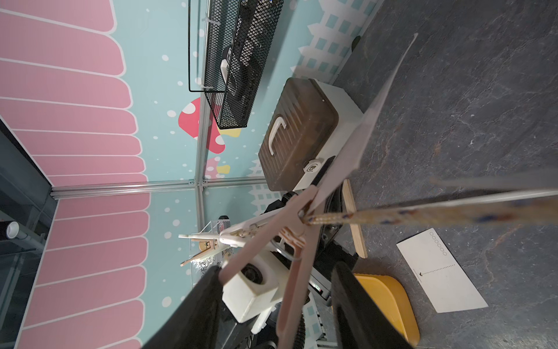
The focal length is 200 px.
Tell me the distance from the viewpoint to the spot at pixel (157, 140). Use a full sentence. -> From the lens, the spot at pixel (157, 140) is about 0.74 meters away.
distance from camera to the spot at pixel (407, 261)? Use a full sentence. -> The camera sees the spot at pixel (407, 261) at a depth of 0.48 meters.
The spot at pixel (363, 312) nearer to the lens than the spot at pixel (430, 332)? (Y/N) -> Y.
Depth reading at the spot at pixel (439, 103)? Use a full sentence. -> The spot at pixel (439, 103) is at a depth of 0.41 meters.
Distance of the spot at pixel (460, 70) from the lens? Use a full sentence. -> In this image, the depth of the spot at pixel (460, 70) is roughly 0.38 meters.
Give me the range from the camera to the spot at pixel (133, 265). Use a full sentence. -> The distance between the camera and the spot at pixel (133, 265) comes out to 0.73 meters.
